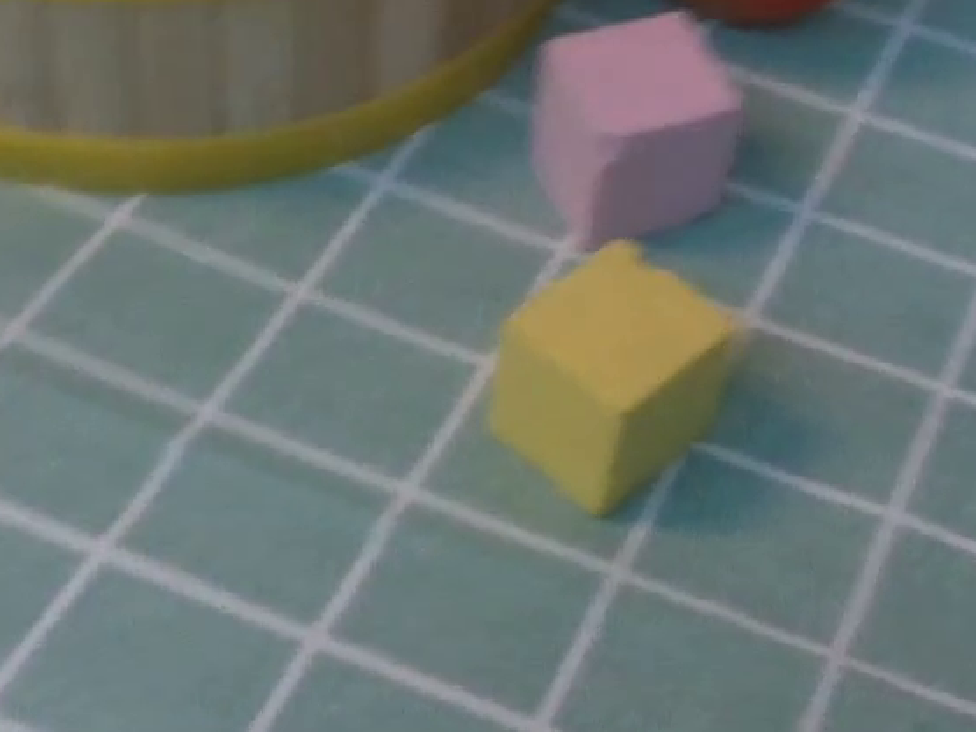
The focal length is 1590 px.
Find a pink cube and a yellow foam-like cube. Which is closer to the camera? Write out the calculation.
Pink cube: pixel (634, 120), depth ≈ 35.5 cm
Yellow foam-like cube: pixel (620, 339), depth ≈ 31.7 cm
Compare the depths: 31.7 < 35.5
Closer to the camera: yellow foam-like cube
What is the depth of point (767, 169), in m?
0.40
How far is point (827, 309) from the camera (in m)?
0.38
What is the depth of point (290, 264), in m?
0.37
